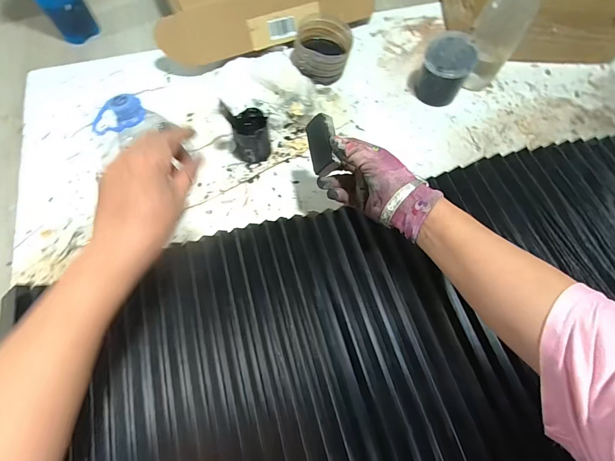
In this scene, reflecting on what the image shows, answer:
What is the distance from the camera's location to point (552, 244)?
427 millimetres

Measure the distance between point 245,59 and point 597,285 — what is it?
2.125 feet

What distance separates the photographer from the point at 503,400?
34.7 cm

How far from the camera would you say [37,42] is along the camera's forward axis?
622mm

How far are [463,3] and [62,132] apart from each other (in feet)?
2.525

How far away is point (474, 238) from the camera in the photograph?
1.007 ft

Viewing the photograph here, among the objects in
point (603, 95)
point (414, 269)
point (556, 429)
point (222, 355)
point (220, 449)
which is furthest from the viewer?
point (603, 95)

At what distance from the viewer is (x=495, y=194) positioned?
1.496ft

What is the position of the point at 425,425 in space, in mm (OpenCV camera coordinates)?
(124, 205, 335)

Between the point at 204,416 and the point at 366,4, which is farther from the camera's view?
the point at 366,4

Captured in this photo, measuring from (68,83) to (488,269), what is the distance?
0.746 meters

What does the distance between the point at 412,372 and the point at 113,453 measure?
322 mm

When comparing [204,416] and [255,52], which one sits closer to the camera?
[204,416]

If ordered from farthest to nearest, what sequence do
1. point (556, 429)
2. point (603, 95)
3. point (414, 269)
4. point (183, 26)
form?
1. point (603, 95)
2. point (183, 26)
3. point (414, 269)
4. point (556, 429)

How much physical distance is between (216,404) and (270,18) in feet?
2.049

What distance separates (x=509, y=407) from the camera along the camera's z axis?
344 millimetres

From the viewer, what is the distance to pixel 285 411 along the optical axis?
338 millimetres

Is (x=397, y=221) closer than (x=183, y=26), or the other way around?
(x=397, y=221)

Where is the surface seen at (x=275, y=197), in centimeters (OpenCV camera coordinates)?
(-5.1, -5.2, 49.7)

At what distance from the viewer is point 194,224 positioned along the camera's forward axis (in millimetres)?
475

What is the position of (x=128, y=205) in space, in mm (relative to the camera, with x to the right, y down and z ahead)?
(-142, -20, 252)

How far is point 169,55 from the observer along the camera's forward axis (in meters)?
0.568

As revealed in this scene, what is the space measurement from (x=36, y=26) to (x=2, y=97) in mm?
225
